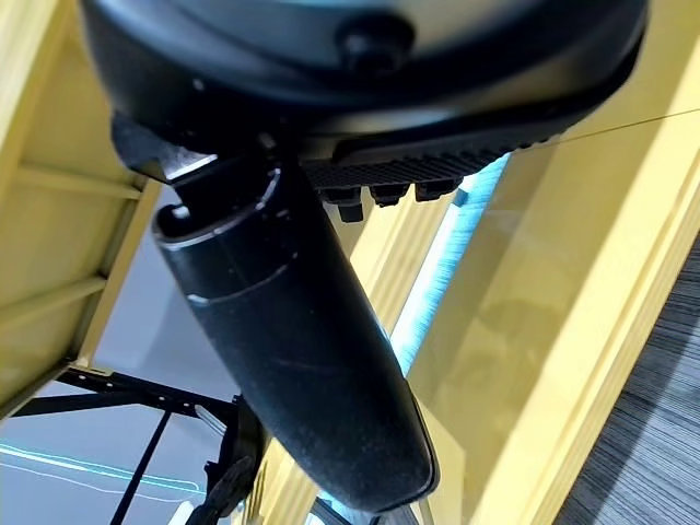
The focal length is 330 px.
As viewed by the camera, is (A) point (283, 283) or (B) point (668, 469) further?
(B) point (668, 469)

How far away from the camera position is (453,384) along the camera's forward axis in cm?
71.5

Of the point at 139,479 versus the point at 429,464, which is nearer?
the point at 429,464

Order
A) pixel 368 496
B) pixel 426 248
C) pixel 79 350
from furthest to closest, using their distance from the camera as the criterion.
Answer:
pixel 79 350 > pixel 426 248 > pixel 368 496

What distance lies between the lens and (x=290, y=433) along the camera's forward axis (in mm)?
65

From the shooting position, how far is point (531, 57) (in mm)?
53

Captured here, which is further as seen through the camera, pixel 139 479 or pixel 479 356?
pixel 479 356

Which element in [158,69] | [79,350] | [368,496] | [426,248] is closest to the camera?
[158,69]

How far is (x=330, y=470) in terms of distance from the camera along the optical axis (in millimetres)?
67

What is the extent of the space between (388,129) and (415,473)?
0.237ft

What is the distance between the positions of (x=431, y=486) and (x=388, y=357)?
0.122 ft

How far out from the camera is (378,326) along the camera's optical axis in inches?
2.70

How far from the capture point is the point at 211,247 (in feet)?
0.17

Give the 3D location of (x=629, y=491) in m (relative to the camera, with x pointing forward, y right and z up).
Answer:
(0.537, 0.460, -0.368)

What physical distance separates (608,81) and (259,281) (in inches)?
2.93

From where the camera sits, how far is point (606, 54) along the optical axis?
56 mm

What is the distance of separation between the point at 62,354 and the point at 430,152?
36.77 inches

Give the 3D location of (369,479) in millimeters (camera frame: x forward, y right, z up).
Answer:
(69, 4, -44)

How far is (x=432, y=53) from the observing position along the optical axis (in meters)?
0.05

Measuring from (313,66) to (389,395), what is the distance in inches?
2.37

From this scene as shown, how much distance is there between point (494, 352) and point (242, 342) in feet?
2.23

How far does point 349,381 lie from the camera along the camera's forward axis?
0.06 metres

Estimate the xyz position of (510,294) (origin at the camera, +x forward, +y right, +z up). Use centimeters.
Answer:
(67.0, 32.3, -5.0)
